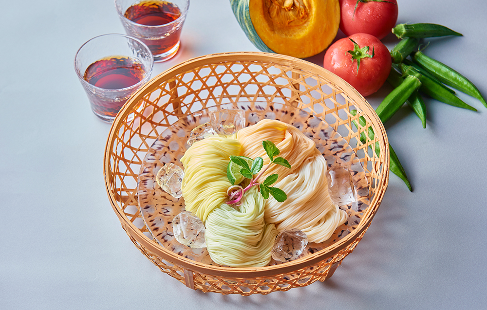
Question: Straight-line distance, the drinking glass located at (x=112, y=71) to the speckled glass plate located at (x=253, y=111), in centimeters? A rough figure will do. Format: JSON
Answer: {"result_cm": 17}

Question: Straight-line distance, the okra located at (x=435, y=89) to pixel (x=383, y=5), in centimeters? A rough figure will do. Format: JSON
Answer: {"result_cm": 11}

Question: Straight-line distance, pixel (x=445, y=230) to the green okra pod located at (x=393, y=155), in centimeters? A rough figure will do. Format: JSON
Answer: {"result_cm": 9}

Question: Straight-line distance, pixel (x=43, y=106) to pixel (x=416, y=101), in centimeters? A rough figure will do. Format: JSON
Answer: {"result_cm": 42}

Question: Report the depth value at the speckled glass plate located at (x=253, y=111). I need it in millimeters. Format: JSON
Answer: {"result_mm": 679}

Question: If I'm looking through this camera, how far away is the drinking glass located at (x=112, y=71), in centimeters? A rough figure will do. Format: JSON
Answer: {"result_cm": 73}

